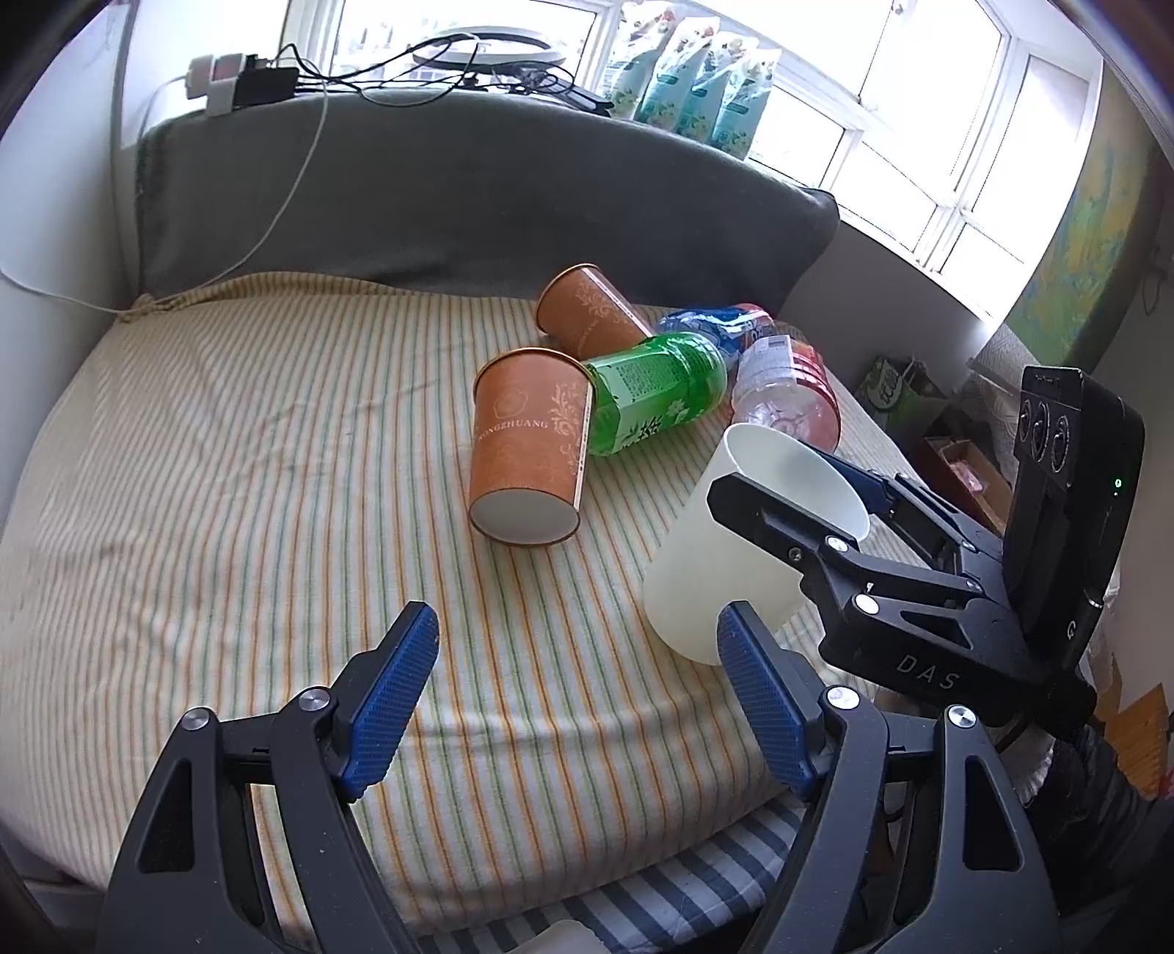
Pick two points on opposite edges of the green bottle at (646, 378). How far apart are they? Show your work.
Physical span ≈ 5.7 cm
Opposite edges: (635, 346), (664, 429)
Span in the image = sqrt((664 - 635)^2 + (429 - 346)^2) = 88 px
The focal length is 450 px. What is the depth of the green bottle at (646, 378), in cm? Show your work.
Depth = focal length * physical span / span in the image = 450 * 5.7 / 88 = 29.1 cm
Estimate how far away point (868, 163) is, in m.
1.06
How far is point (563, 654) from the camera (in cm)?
19.9
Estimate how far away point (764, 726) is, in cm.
8.0
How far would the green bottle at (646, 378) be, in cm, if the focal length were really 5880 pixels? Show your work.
Depth = focal length * physical span / span in the image = 5880 * 5.7 / 88 = 380.9 cm
